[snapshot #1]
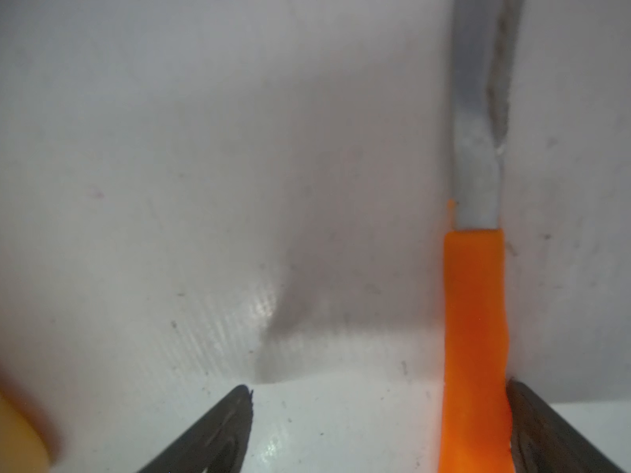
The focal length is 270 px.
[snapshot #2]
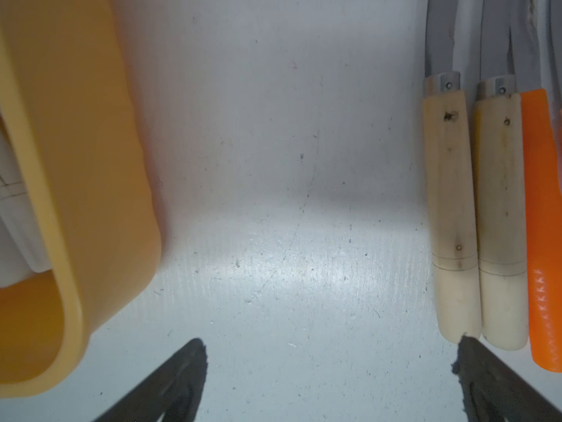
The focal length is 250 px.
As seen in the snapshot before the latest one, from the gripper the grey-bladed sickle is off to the right.
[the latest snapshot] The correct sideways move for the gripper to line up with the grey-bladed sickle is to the right.
